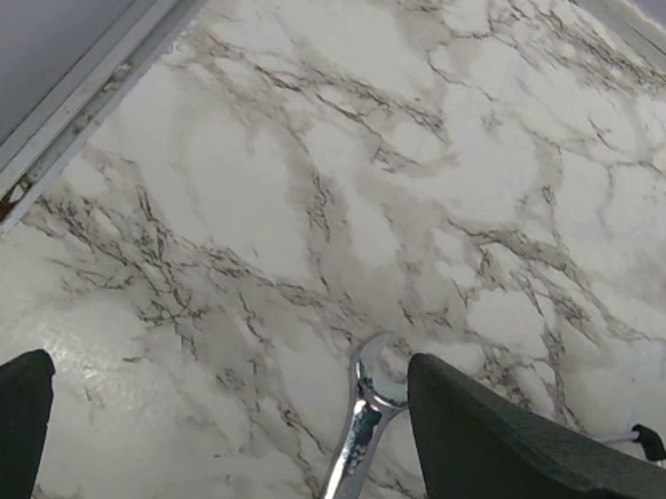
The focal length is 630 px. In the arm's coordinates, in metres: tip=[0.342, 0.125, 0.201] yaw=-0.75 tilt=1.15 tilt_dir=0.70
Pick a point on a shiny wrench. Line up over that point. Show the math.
Shiny wrench: pixel (377, 397)
Going straight down, the gripper lands at: (149, 416)
Offset right in the image ≈ 0.125 m
Offset up in the image ≈ 0.013 m
Image right, in the arm's axes = (cos(yaw), sin(yaw)) = (cos(-0.75), sin(-0.75)) = (0.732, -0.682)
Image up, in the arm's axes = (-sin(yaw), cos(yaw)) = (0.682, 0.732)
Move = offset right × image right + offset up × image up = 0.125 × (0.732, -0.682) + 0.013 × (0.682, 0.732) = (0.100, -0.076) m
Target = tip + move = (0.342, 0.125) + (0.100, -0.076) = (0.442, 0.049) m
Distance to move = √(0.100² + (-0.076)²) = 0.126 m
Lined up before the move (within 0.02 m)? 0.126 ≥ 0.02, so no
